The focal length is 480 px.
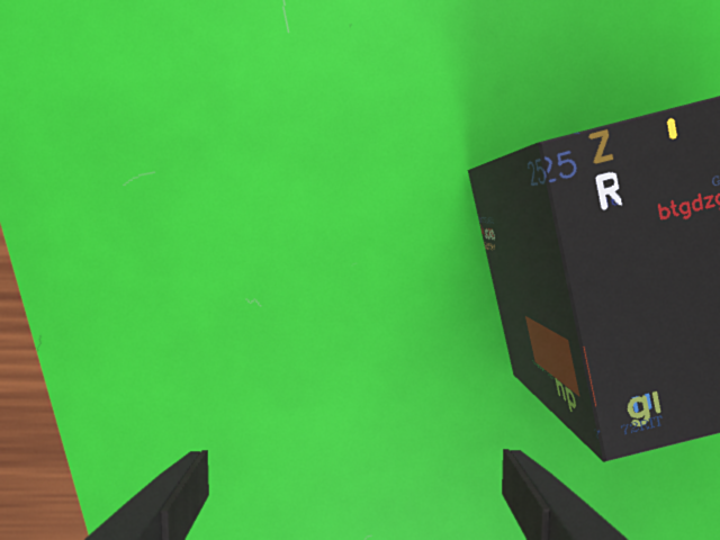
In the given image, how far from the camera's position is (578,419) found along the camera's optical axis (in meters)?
0.169

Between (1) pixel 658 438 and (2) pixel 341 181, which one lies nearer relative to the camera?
(1) pixel 658 438

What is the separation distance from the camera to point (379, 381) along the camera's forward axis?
0.800 feet

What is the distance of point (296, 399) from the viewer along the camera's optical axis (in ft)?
0.800

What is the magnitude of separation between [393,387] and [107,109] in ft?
0.634

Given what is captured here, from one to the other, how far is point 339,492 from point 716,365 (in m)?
0.180

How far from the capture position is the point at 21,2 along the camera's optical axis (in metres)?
0.220

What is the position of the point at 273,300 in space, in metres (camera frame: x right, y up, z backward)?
(-0.043, -0.015, -0.238)

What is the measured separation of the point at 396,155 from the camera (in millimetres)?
231

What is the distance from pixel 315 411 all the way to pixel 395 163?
0.131 m

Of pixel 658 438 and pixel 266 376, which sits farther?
pixel 266 376

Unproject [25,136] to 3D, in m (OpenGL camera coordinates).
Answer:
(-0.159, 0.063, -0.227)

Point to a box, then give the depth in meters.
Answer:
(613, 276), 0.150 meters

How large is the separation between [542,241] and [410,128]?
98 mm

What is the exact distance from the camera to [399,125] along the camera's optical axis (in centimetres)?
23.0

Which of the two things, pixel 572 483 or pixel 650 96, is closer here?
pixel 650 96

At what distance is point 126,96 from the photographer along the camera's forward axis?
0.741 feet

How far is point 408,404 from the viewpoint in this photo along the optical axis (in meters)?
0.245
